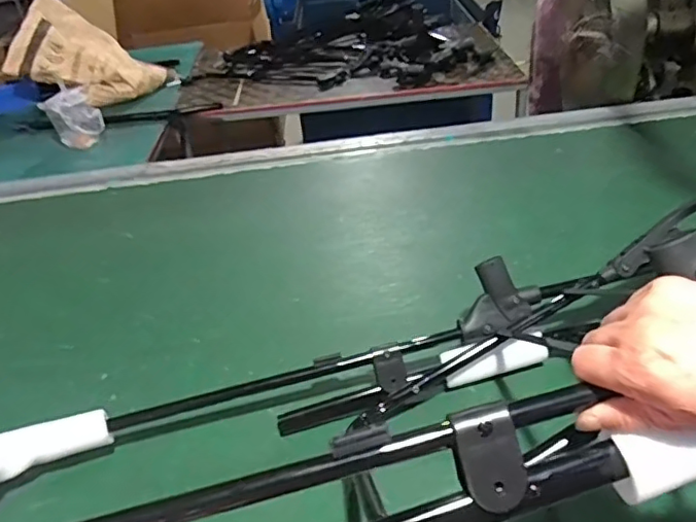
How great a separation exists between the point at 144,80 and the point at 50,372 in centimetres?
101.6

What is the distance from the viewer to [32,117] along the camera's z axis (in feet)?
5.051

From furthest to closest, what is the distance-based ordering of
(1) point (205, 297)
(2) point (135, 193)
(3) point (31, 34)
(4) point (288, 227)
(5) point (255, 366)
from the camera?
1. (3) point (31, 34)
2. (2) point (135, 193)
3. (4) point (288, 227)
4. (1) point (205, 297)
5. (5) point (255, 366)

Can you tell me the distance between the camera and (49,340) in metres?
0.863

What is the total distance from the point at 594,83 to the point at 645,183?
0.395 m

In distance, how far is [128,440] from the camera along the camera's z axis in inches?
27.61

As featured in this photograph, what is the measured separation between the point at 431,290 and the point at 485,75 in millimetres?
941

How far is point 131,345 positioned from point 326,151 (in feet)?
1.912

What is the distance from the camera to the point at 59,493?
0.659 metres

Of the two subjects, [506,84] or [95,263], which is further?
[506,84]

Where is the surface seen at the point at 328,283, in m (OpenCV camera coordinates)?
(-0.028, 0.034, 0.903)

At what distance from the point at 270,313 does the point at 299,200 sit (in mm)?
277

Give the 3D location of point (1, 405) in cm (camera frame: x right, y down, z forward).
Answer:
(-43.5, 18.1, 77.0)

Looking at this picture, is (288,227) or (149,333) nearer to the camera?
(149,333)

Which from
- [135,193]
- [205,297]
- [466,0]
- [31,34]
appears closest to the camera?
[205,297]

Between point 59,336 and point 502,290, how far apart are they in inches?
24.64

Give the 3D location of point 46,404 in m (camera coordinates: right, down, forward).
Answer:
(-0.375, 0.178, 0.762)

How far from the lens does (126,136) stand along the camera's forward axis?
1421mm

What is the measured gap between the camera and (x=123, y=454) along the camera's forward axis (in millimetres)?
690

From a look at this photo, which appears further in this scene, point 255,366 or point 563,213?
point 563,213

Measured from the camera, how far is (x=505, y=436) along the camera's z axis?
0.340 m

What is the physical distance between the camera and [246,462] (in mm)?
673

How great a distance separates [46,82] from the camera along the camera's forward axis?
1538 millimetres
